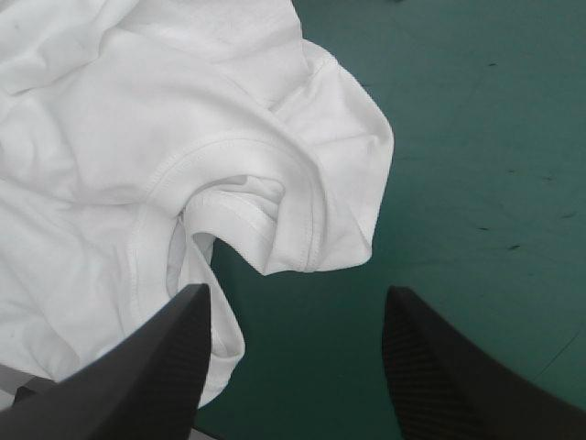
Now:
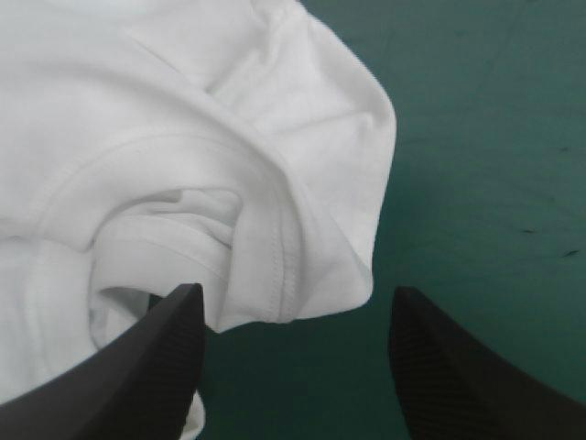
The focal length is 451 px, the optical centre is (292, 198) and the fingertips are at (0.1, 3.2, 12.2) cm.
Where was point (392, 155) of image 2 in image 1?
[390, 164]
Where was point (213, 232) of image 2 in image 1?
[265, 207]
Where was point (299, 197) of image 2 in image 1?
[326, 184]
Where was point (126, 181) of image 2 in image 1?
[211, 167]
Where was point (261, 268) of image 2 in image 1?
[297, 231]
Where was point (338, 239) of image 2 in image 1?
[349, 217]
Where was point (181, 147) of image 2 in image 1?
[249, 147]
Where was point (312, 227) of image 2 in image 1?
[333, 205]
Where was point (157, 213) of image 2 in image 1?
[229, 191]
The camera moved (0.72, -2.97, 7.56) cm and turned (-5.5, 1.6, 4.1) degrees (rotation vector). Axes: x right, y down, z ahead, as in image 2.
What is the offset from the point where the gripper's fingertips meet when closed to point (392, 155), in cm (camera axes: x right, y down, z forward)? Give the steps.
Match in image 1: (390, 164)
Lens distortion: small
Corrected for the turn = (390, 164) rotated by (5.5, -1.6, -4.1) degrees = (374, 114)
Disparity in y = 114 − 155 = -41 px
Pixels from centre = 114 − 198 = -84 px
Depth = (focal length × move down − pixels from centre × move ahead) / disparity = (451 × (-2.97) − (-84) × 7.56) / (-41) = (-1339.47 − (-635.04)) / (-41) = -704.43 / (-41) = 17.2 cm
Right of the camera = (x − centre x) × depth / focal length = (392 − 292) × 17.2 / 451 = 3.8 cm
Down from the camera = (y − centre y) × depth / focal length = (155 − 198) × 17.2 / 451 = -1.6 cm
Offset = (right, down, depth) − fingertips = (3.8, -1.6, 17.2) − (0.1, 3.2, 12.2) = (3.7, -4.8, 5.0) cm
Is that point where the fingertips would close? no
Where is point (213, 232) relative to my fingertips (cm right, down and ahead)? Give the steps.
Match in image 1: (265, 207)
Lens distortion: small
Corrected for the turn = (265, 207) rotated by (5.5, -1.6, -4.1) degrees = (251, 166)
Disparity in y = 166 − 232 = -66 px
Pixels from centre = 166 − 198 = -32 px
Depth = (focal length × move down − pixels from centre × move ahead) / disparity = (451 × (-2.97) − (-32) × 7.56) / (-66) = (-1339.47 − (-241.92)) / (-66) = -1097.55 / (-66) = 16.6 cm
Right of the camera = (x − centre x) × depth / focal length = (213 − 292) × 16.6 / 451 = -2.9 cm
Down from the camera = (y − centre y) × depth / focal length = (232 − 198) × 16.6 / 451 = 1.3 cm
Offset = (right, down, depth) − fingertips = (-2.9, 1.3, 16.6) − (0.1, 3.2, 12.2) = (-3.0, -1.9, 4.4) cm
Is that point where the fingertips would close? no
